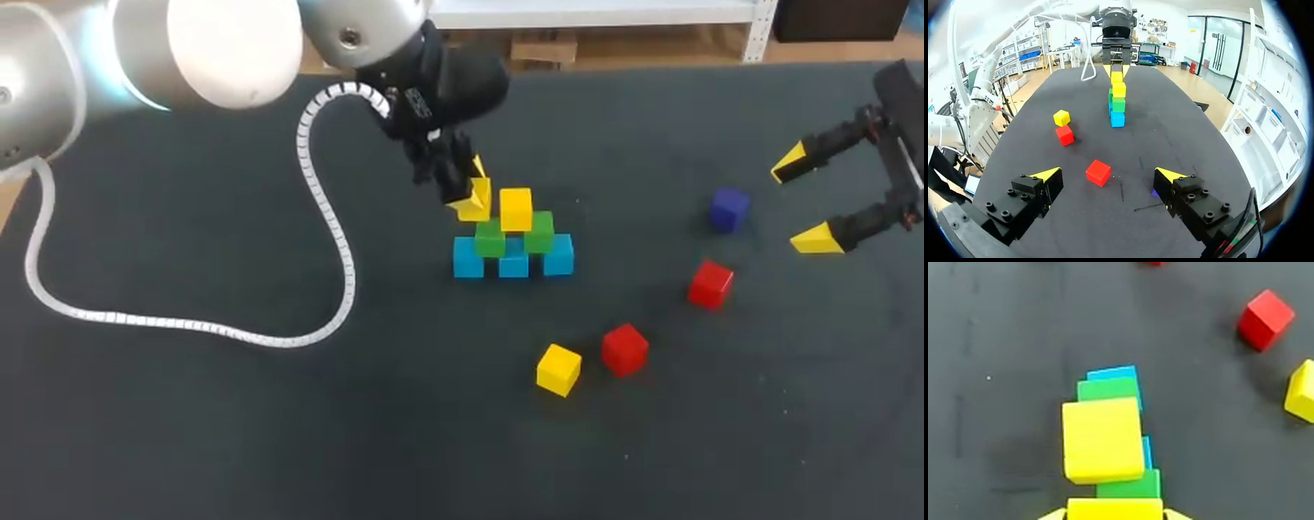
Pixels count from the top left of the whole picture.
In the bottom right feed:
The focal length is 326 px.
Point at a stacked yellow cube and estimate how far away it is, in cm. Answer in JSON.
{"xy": [1103, 441], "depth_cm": 12.8}
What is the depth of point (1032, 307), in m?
0.263
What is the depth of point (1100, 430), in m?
0.130
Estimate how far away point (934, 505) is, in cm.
20.1
